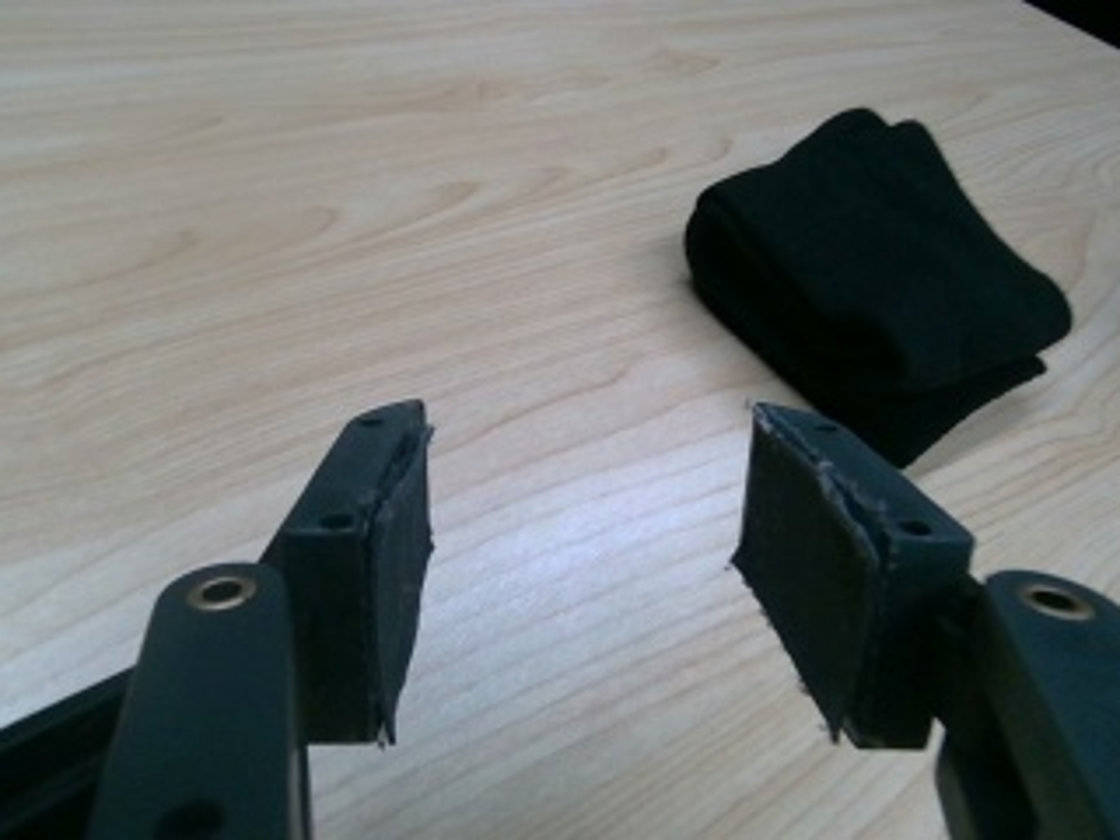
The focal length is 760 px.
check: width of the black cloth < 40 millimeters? Nope.
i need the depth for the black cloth 200 millimeters.
